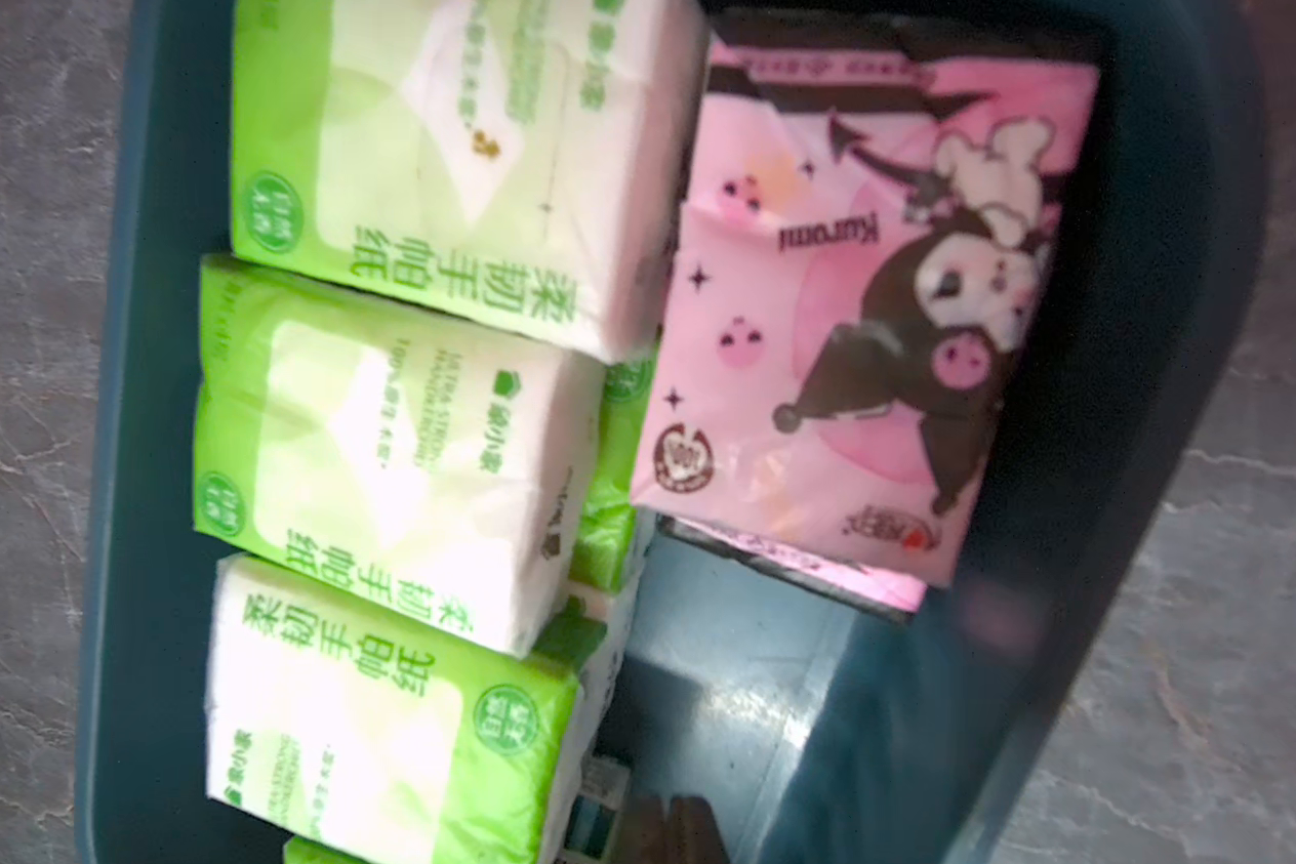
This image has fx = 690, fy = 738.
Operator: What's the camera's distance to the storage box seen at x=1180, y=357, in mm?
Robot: 84 mm
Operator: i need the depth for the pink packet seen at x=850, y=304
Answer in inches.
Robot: 3.8 in
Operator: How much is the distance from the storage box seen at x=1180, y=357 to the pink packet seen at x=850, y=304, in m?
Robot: 0.040 m
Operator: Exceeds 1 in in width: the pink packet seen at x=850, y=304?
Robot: yes
